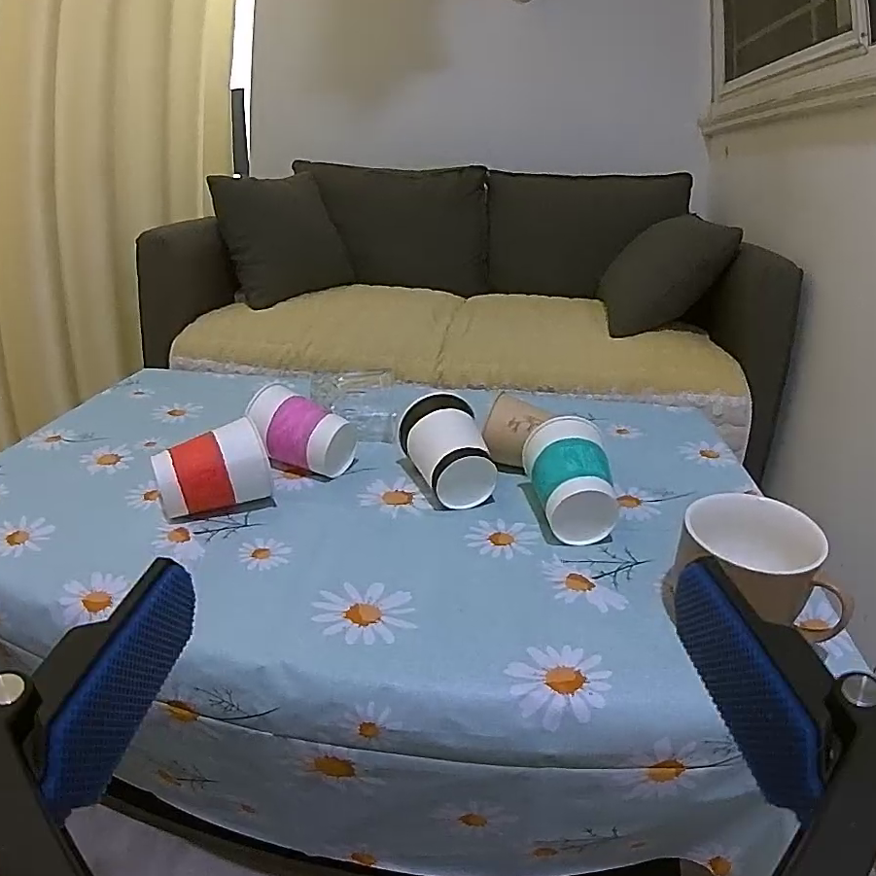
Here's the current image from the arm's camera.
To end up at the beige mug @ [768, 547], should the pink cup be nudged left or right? Right
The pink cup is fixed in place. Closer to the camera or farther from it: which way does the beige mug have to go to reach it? Farther
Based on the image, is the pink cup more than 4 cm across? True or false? True
